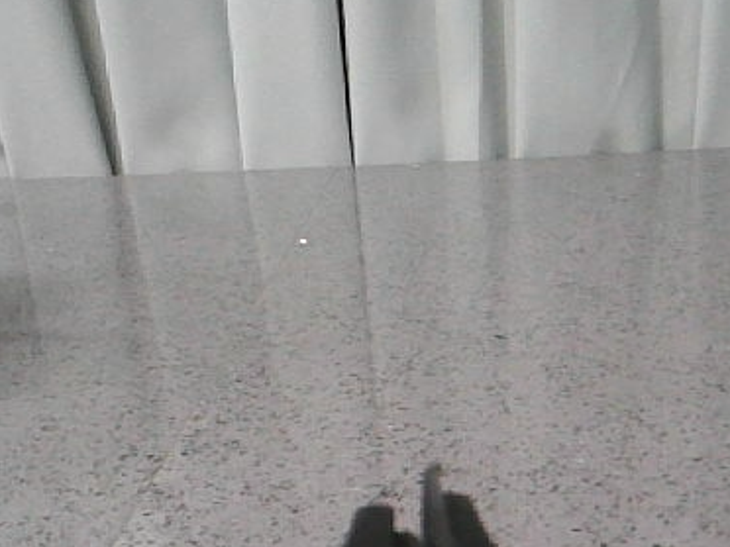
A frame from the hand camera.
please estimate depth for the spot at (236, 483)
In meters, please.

Roughly 0.331 m

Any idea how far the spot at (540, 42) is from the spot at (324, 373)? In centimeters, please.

Roughly 41.4 cm

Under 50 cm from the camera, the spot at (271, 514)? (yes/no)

Yes

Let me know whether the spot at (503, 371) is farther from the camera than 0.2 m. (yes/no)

Yes

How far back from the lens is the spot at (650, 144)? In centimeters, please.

Roughly 75.0 cm

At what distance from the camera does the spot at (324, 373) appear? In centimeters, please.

Roughly 41.0 cm

